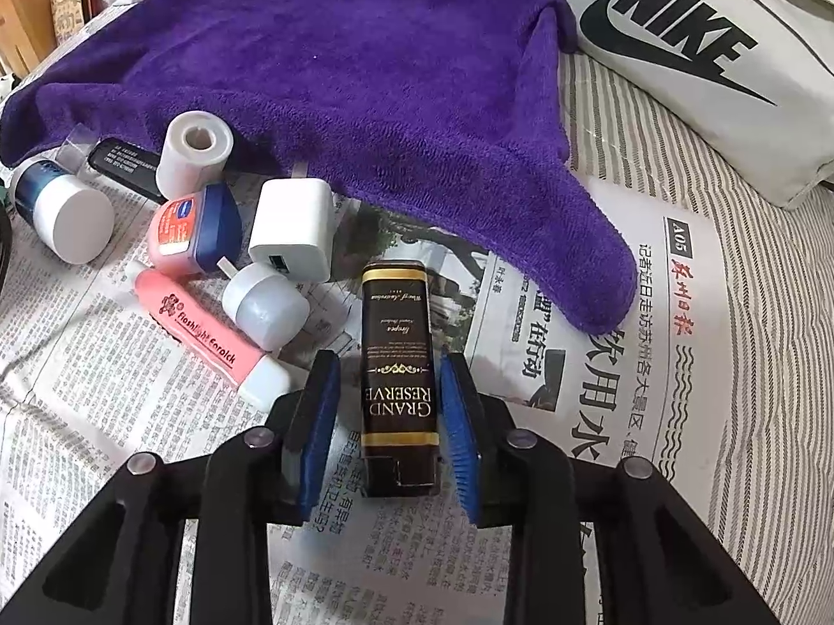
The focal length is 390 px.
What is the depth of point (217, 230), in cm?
13.0
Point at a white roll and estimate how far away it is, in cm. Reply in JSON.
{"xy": [198, 140], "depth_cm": 14.1}
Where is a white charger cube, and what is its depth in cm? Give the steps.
Position in the image: (294, 220)
Edges: (253, 225), (333, 232)
Size in pixels = sqrt((333 - 253)^2 + (232 - 225)^2) = 80 px
Real size: about 2.8 cm
Depth = focal length * real size / size in pixels = 390 * 2.8 / 80 = 13.7 cm
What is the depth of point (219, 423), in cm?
11.4
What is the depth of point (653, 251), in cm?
14.4
